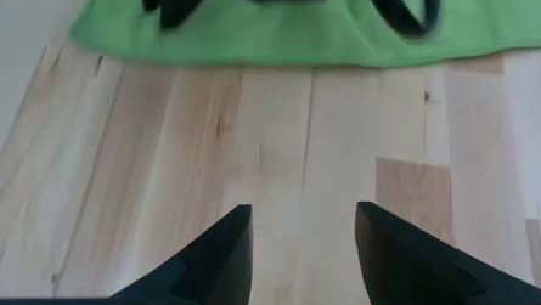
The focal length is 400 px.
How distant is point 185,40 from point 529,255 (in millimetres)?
253

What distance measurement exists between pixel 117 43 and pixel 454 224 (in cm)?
24.4

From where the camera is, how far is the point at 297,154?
242 mm

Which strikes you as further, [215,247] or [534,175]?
[534,175]

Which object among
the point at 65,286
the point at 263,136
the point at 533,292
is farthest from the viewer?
the point at 263,136

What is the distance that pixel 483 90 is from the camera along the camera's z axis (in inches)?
10.79

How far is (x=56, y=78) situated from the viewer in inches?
9.81

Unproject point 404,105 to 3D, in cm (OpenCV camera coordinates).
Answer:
(8.9, -3.2, 26.4)

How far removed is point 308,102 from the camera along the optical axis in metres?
0.258

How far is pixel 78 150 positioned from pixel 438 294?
0.220 metres

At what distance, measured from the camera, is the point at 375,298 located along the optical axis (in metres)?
0.091

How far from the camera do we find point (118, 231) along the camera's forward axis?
21.4 cm

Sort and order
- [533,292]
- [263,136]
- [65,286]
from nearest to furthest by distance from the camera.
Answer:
1. [533,292]
2. [65,286]
3. [263,136]

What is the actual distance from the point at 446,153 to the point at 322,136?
8.0 centimetres

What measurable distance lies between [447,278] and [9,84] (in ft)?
0.895

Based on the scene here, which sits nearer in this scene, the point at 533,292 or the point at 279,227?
the point at 533,292

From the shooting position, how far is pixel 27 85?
245 millimetres

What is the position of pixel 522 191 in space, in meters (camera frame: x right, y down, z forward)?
(0.157, 0.024, 0.245)

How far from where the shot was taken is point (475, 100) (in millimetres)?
270

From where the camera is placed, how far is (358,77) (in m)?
0.270

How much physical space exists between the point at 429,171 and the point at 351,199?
2.15 inches

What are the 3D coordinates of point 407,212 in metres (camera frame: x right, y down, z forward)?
(0.081, 0.035, 0.233)

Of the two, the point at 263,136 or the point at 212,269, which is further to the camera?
the point at 263,136
